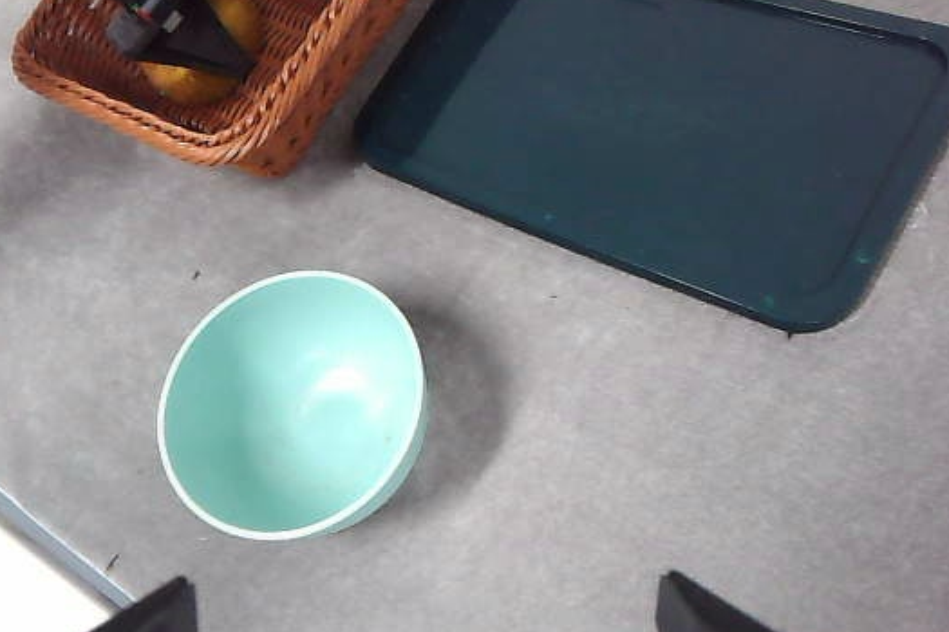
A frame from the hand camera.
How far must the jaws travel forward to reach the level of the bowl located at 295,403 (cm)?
approx. 26 cm
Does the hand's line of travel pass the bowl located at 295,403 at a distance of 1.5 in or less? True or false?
false
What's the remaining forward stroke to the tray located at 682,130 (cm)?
approx. 31 cm
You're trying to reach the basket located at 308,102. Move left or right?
left
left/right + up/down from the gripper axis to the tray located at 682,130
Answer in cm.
right by 12 cm; up by 5 cm
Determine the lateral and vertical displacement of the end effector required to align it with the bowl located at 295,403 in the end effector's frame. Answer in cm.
left by 6 cm; down by 7 cm
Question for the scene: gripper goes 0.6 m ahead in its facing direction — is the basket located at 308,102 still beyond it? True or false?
false
